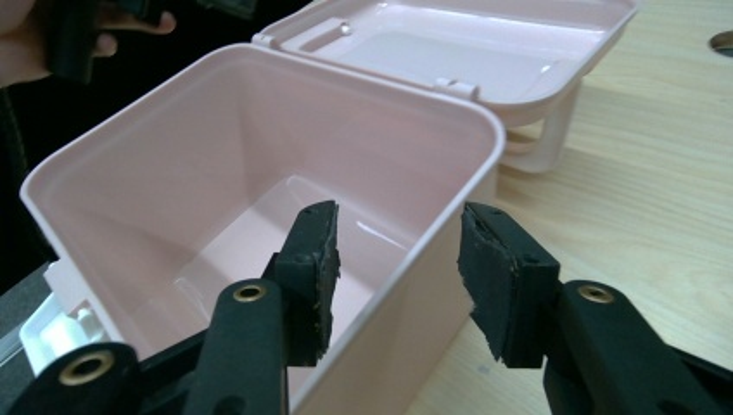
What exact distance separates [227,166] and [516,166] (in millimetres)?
220

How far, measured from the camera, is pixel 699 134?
280mm

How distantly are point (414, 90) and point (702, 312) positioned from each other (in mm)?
200

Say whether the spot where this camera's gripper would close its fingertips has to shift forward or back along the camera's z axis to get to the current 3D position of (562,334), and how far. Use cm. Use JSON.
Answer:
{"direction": "back", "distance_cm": 4.6}

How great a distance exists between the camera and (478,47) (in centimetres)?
26.7

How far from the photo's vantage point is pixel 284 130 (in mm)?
297

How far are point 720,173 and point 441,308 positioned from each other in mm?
232

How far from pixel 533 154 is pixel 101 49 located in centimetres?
33.0

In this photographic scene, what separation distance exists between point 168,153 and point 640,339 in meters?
0.271

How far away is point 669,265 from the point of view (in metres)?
0.225

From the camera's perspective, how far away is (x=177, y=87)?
0.242 meters

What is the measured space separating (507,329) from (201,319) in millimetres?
253

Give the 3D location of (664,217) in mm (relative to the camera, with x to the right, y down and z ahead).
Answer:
(196, 7, 245)

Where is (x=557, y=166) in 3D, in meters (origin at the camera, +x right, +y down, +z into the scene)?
(0.149, -0.031, 0.290)

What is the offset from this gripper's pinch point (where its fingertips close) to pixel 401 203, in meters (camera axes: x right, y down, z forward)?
(0.016, -0.009, 0.148)

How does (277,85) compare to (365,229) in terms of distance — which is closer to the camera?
(277,85)

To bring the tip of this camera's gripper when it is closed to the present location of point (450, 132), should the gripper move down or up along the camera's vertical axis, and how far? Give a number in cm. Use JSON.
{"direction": "up", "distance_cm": 4.2}

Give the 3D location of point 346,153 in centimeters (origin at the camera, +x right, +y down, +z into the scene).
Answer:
(-1.3, -3.8, 26.3)

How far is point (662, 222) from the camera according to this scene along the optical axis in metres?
0.243

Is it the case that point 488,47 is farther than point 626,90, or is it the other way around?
point 626,90

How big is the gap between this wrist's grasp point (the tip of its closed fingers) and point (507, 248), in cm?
4.1

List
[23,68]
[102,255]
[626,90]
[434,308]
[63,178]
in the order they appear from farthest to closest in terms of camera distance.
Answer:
[626,90]
[23,68]
[102,255]
[63,178]
[434,308]

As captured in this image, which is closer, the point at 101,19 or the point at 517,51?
the point at 517,51

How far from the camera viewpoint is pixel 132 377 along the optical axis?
5.6 cm

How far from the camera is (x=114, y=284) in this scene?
0.247 meters

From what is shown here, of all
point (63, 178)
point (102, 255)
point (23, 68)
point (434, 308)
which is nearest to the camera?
point (434, 308)

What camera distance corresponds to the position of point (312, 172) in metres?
0.325
